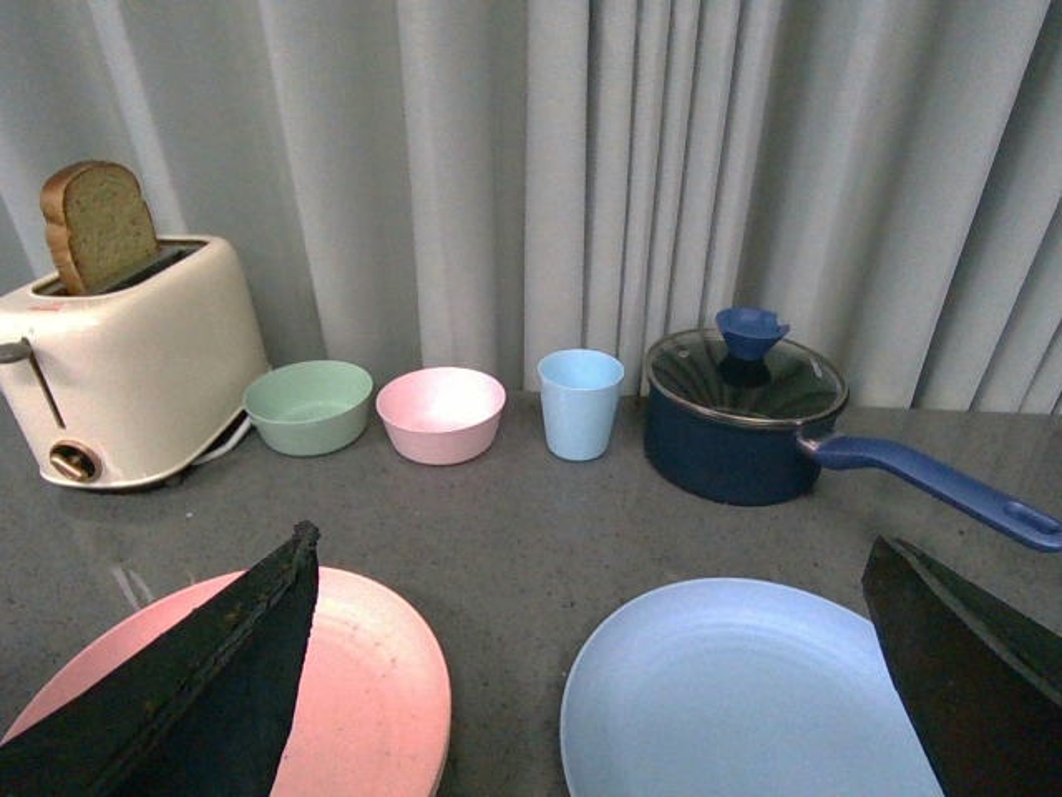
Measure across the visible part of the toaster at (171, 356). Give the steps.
Real size: about 21.3 cm
Edges: (13, 410), (258, 327)
Size in pixels = sqrt((258 - 13)^2 + (410 - 327)^2) = 259 px
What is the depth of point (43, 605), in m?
0.446
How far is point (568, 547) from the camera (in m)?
0.495
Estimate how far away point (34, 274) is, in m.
0.667
